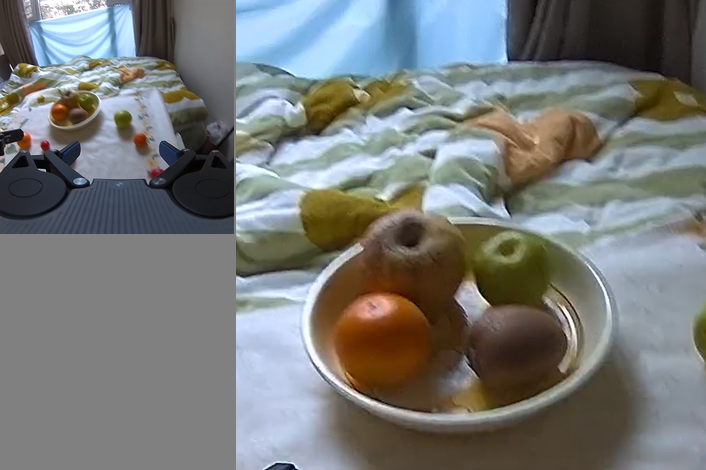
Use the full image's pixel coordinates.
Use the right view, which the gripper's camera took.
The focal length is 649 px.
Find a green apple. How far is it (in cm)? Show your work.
Position in the image: (510, 267)
Edges: (471, 268), (551, 268)
Span in pixels = 551 - 471 = 80 px
True span: about 5.3 cm
Distance = focal length * true span / span in pixels = 649 * 5.3 / 80 = 43.0 cm
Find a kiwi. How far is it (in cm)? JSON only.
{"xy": [516, 341], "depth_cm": 37.0}
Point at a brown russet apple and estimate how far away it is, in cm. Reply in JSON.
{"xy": [417, 253], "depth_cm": 40.7}
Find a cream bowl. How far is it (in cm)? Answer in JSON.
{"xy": [591, 356], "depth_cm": 39.2}
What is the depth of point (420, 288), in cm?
40.5
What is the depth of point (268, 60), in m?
1.43
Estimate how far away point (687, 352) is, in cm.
42.8
